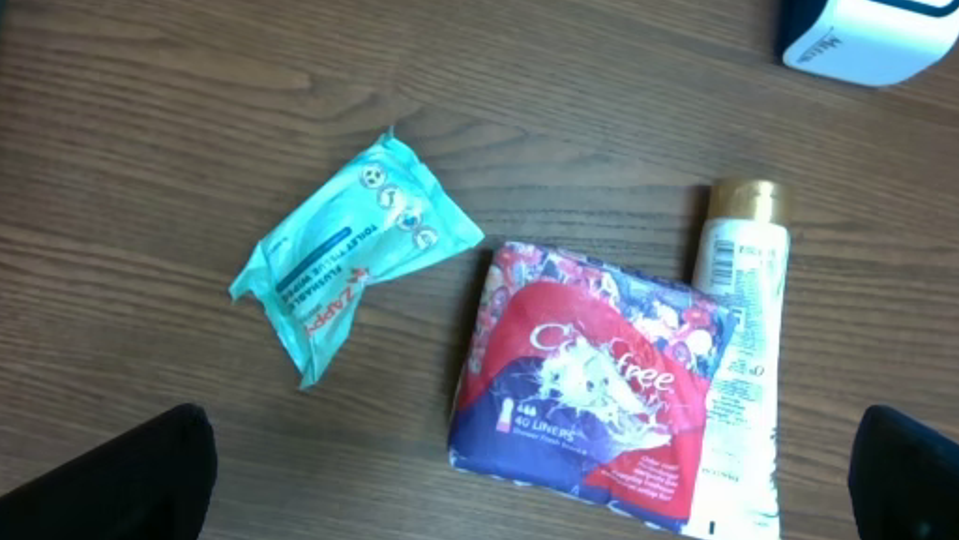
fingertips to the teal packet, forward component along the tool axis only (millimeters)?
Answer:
226 mm
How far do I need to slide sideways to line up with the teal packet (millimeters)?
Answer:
76 mm left
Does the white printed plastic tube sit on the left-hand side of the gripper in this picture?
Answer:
no
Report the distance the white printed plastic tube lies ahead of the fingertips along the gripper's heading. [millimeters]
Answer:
233 mm
